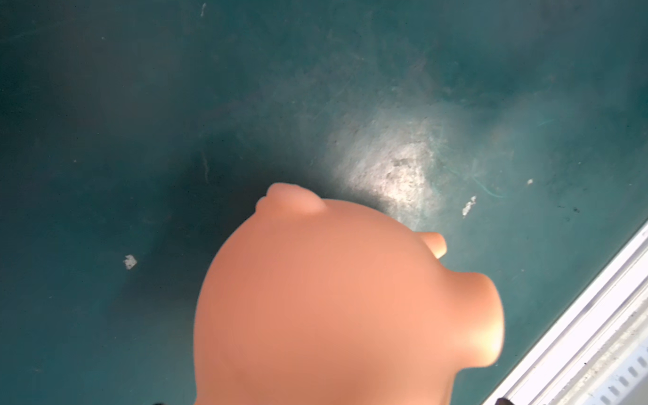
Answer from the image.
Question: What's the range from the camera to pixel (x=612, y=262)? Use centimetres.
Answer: approximately 23.1 cm

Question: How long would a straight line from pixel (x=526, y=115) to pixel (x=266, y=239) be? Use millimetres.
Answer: approximately 162 mm

